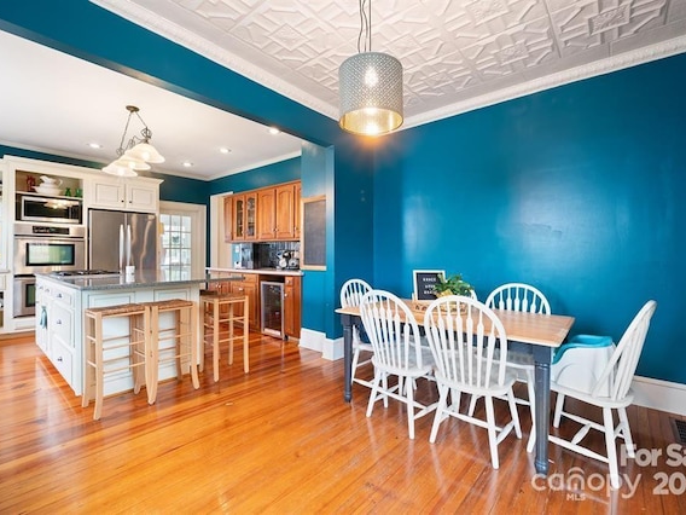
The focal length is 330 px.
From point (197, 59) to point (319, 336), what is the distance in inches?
115

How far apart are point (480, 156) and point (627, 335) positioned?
2228mm

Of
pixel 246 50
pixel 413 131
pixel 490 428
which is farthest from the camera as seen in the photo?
pixel 413 131

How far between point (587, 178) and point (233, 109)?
118 inches

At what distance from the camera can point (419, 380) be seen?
3.11 m

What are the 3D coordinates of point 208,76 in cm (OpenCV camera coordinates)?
(-103, -139, 258)

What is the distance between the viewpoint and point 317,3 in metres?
2.11

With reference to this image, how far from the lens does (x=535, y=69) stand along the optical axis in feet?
9.00

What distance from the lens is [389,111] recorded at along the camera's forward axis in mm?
1857

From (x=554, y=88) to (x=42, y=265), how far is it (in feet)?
21.7

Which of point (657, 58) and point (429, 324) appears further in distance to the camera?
point (657, 58)

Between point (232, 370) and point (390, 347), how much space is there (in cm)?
192

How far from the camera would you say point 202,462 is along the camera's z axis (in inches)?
74.7

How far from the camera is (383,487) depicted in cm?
165

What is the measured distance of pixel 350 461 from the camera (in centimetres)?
187

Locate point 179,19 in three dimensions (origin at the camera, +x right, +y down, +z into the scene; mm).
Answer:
(-1106, -1614, 2293)

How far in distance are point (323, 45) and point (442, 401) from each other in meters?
2.69

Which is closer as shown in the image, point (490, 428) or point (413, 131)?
point (490, 428)

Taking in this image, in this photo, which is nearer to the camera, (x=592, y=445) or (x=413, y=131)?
(x=592, y=445)

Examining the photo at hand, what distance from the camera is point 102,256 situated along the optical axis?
205 inches

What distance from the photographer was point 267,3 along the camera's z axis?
2.14 metres

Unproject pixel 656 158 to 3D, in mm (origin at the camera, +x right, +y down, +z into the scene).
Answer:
(2379, -746, 2374)

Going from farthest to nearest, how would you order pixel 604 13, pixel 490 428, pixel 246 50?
1. pixel 246 50
2. pixel 604 13
3. pixel 490 428
